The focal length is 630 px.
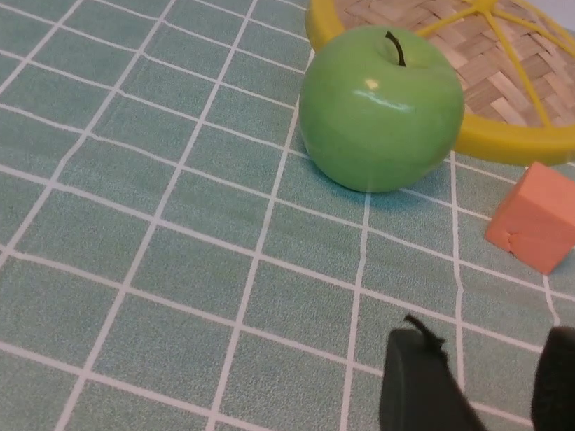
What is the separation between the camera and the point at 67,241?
10.04 inches

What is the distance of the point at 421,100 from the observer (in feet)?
0.953

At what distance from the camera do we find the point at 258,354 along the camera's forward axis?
24.8 cm

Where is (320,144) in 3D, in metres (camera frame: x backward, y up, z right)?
(-0.308, 0.034, 0.016)

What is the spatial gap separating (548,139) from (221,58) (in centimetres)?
20.1

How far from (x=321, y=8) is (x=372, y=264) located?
0.200 meters

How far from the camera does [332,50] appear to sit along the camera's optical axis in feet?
0.991

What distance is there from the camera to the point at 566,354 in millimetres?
111

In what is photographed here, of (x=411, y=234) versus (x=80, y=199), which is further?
(x=411, y=234)

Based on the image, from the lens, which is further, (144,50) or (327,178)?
(144,50)

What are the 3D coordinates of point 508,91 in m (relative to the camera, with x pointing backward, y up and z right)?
(-0.402, 0.076, 0.135)

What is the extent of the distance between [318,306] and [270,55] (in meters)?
0.187

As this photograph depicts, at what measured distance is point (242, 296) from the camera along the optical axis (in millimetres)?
264

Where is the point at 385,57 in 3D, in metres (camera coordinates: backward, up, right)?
(-0.297, 0.073, 0.045)

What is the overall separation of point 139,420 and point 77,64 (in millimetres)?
204

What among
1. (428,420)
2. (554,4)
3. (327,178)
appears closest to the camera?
(428,420)

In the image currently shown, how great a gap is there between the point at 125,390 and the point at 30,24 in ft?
0.747

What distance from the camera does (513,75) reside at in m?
0.410

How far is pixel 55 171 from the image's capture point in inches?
10.98

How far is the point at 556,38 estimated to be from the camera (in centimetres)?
47.8

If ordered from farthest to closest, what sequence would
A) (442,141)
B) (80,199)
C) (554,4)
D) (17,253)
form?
(554,4)
(442,141)
(80,199)
(17,253)

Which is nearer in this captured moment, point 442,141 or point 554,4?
point 442,141

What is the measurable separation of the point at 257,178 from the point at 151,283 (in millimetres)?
87
